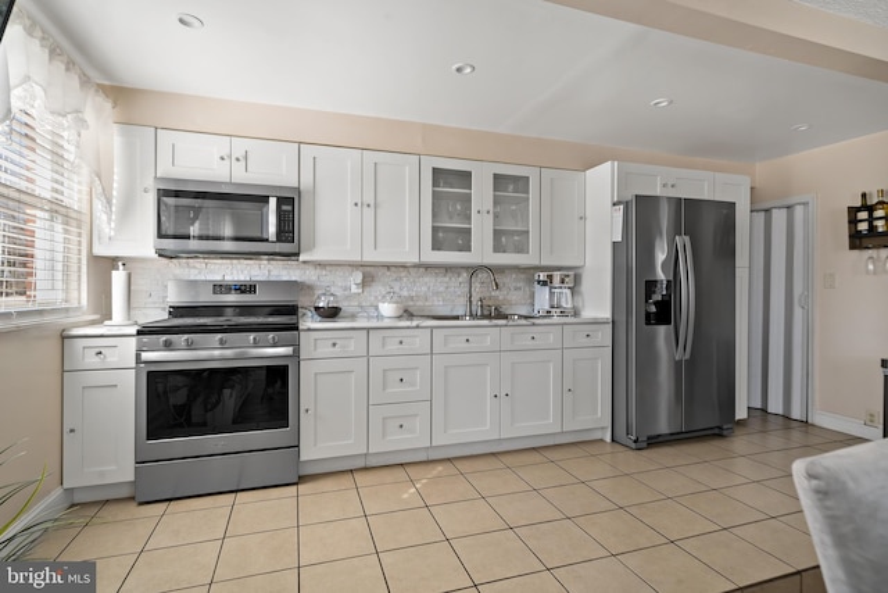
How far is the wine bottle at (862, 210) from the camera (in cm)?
351.6
